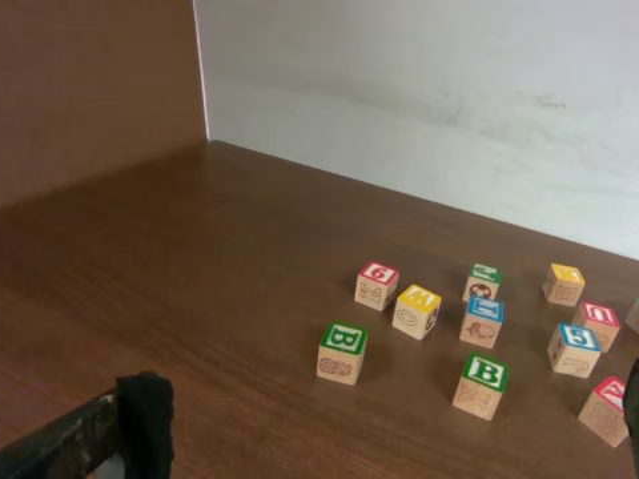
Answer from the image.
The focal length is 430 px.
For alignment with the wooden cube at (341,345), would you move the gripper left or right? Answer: left
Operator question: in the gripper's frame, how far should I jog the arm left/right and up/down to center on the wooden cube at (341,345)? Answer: left 32 mm and down 131 mm
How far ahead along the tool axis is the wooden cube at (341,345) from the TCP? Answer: 174 mm
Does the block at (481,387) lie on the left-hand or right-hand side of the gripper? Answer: right
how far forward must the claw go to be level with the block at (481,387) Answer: 153 mm
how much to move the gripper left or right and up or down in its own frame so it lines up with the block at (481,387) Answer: right 66 mm and down 151 mm
